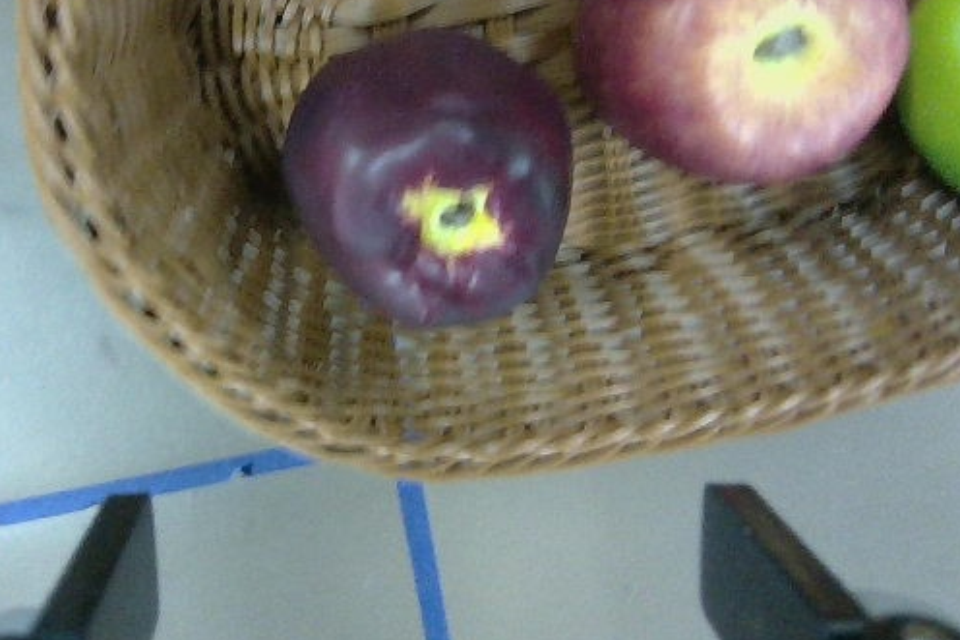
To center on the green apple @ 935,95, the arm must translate right.
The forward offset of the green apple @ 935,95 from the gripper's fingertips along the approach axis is 4.0 inches.
